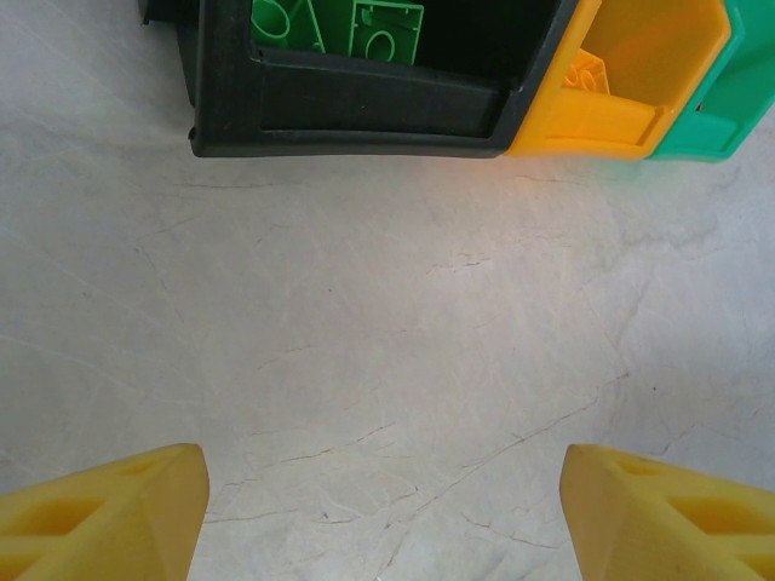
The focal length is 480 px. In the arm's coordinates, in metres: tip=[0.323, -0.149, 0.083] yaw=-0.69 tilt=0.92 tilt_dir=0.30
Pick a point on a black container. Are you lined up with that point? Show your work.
Black container: at (264, 102)
Going straight down, the gripper lands at: (259, 455)
Error right in the image: about -0.021 m
Error up in the image: about 0.089 m
Image right, in the arm's axes = (cos(yaw), sin(yaw)) = (cos(-0.69), sin(-0.69)) = (0.771, -0.637)
Image up, in the arm's axes = (-sin(yaw), cos(yaw)) = (0.637, 0.771)
Move = error right * image right + error up * image up = -0.021 * (0.771, -0.637) + 0.089 * (0.637, 0.771) = (0.041, 0.082) m
Target = tip + move = (0.323, -0.149) + (0.041, 0.082) = (0.364, -0.067) m
Length of the move = sqrt(0.041^2 + 0.082^2) = 0.092 m
Lined up (within 0.02 m)? 0.092 >= 0.02, so no
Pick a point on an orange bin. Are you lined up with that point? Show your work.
Orange bin: at (631, 61)
Going straight down, the gripper lands at: (259, 455)
Error right in the image: about 0.173 m
Error up in the image: about 0.194 m
Image right, in the arm's axes = (cos(yaw), sin(yaw)) = (cos(-0.69), sin(-0.69)) = (0.771, -0.637)
Image up, in the arm's axes = (-sin(yaw), cos(yaw)) = (0.637, 0.771)
Move = error right * image right + error up * image up = 0.173 * (0.771, -0.637) + 0.194 * (0.637, 0.771) = (0.257, 0.039) m
Target = tip + move = (0.323, -0.149) + (0.257, 0.039) = (0.580, -0.110) m
Length of the move = sqrt(0.257^2 + 0.039^2) = 0.260 m
Lined up (within 0.02 m)? 0.260 >= 0.02, so no
